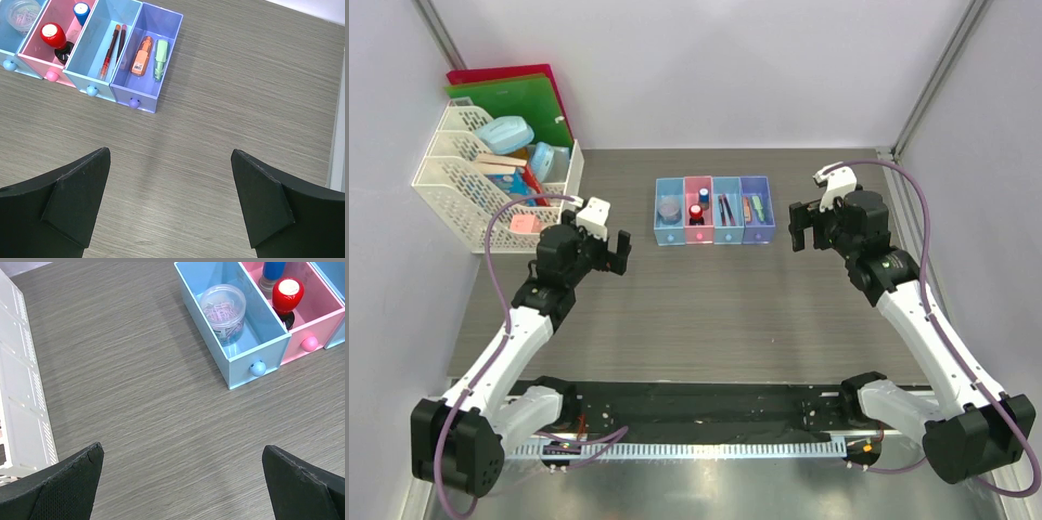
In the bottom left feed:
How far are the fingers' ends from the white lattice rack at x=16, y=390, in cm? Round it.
about 26 cm

